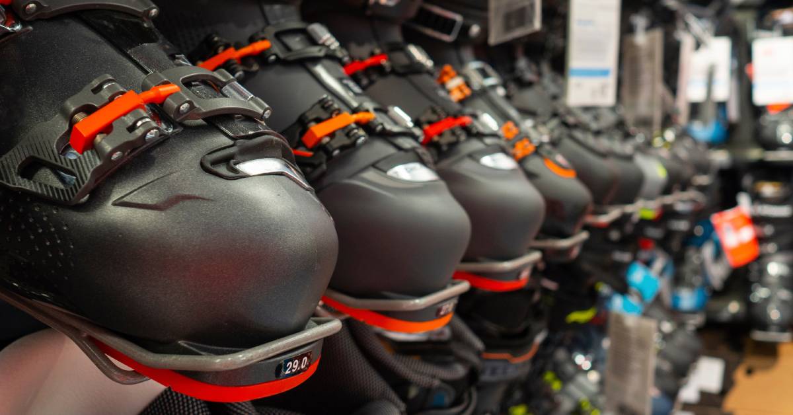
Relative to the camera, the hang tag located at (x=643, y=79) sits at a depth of 1709 millimetres.
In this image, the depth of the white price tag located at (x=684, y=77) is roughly 1818 millimetres.
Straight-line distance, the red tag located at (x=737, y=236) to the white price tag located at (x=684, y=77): 533 millimetres.
